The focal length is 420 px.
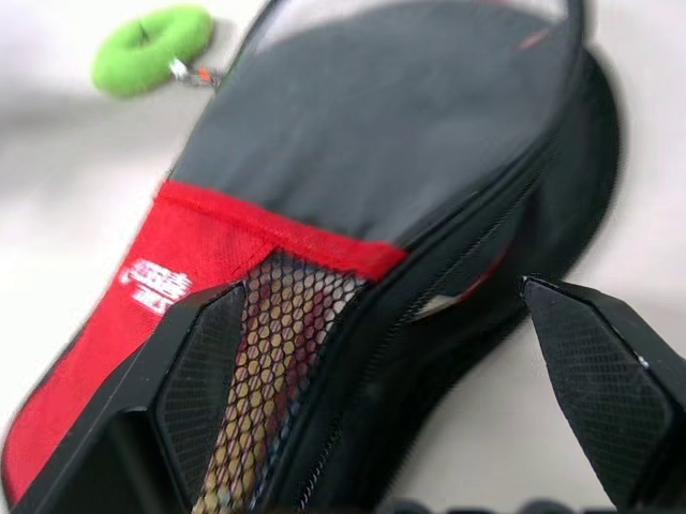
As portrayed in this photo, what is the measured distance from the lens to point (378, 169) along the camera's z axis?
134 mm

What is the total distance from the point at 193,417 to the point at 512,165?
10.1 centimetres

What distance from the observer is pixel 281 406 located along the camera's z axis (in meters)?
0.108

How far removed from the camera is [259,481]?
98 mm

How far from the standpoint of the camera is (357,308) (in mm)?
106

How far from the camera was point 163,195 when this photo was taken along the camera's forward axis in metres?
0.149

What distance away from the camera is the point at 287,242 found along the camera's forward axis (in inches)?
4.59

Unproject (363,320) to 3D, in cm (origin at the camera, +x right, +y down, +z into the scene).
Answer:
(0.7, 1.6, 10.6)

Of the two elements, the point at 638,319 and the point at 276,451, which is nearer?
the point at 638,319

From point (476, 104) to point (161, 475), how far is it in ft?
0.424

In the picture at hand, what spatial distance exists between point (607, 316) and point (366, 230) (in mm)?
66

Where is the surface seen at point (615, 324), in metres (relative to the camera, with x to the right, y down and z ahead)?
(0.048, 0.012, 0.072)

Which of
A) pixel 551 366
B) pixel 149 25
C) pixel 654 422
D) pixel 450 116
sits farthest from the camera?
pixel 149 25

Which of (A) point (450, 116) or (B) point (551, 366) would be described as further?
(A) point (450, 116)

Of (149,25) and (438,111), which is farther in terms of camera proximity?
(149,25)

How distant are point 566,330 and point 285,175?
10.0 centimetres

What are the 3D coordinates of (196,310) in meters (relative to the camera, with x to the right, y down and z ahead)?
(-0.026, 0.010, 0.077)

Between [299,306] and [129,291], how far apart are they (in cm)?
7.3

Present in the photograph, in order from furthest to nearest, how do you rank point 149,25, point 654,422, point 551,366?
1. point 149,25
2. point 551,366
3. point 654,422

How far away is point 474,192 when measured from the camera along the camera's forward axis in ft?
0.376

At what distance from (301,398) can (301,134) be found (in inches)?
3.62

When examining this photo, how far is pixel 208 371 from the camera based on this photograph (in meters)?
0.077

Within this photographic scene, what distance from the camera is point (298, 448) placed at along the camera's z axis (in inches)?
4.02
